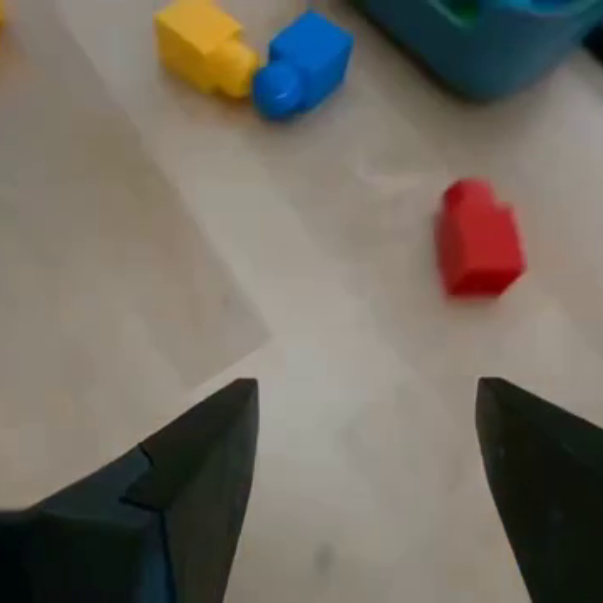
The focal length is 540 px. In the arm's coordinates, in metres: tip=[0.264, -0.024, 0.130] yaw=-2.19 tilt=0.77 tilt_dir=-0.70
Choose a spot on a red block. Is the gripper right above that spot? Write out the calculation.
Red block: at (478, 242)
Going straight down, the gripper lands at: (316, 474)
Error right in the picture ≈ 0.077 m
Error up in the picture ≈ 0.106 m
Picture right, in the arm's axes = (cos(yaw), sin(yaw)) = (cos(-2.19), sin(-2.19)) = (-0.580, -0.814)
Picture up, in the arm's axes = (-sin(yaw), cos(yaw)) = (0.814, -0.580)
Move = error right · picture right + error up · picture up = 0.077 · (-0.580, -0.814) + 0.106 · (0.814, -0.580) = (0.042, -0.124) m
New position = tip + move = (0.264, -0.024) + (0.042, -0.124) = (0.306, -0.148) m
Distance to move = √(0.042² + (-0.124)²) = 0.131 m
Lined up (within 0.02 m)? 0.131 ≥ 0.02, so no
